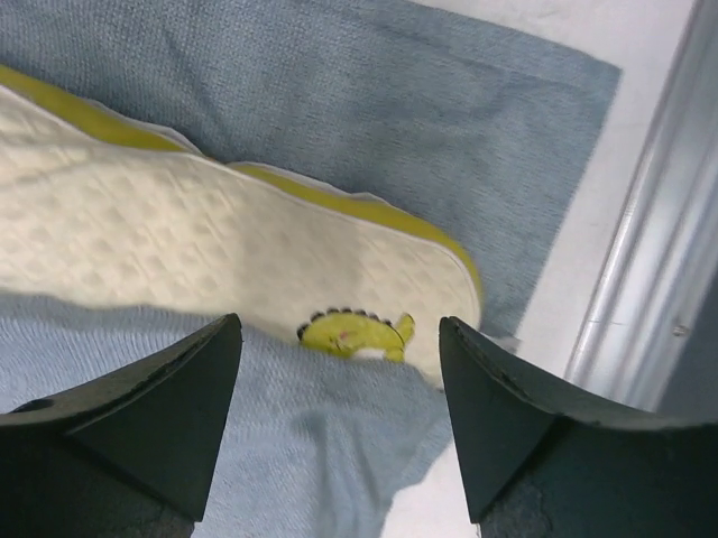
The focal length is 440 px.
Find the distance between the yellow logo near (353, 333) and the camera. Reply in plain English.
The distance between the lens and the yellow logo near (353, 333) is 228 mm.
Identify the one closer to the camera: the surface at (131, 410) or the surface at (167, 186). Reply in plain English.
In the comparison between the surface at (131, 410) and the surface at (167, 186), the closer to the camera is the surface at (131, 410).
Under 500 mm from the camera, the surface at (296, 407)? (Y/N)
Y
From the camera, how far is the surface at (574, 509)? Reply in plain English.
The surface at (574, 509) lies at roughly 61 mm from the camera.
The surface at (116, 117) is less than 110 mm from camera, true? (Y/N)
N
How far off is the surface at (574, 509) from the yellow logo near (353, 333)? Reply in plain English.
The vector from the yellow logo near (353, 333) to the surface at (574, 509) has a length of 169 mm.
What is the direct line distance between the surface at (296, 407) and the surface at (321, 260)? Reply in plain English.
The 3D distance between the surface at (296, 407) and the surface at (321, 260) comes to 73 mm.
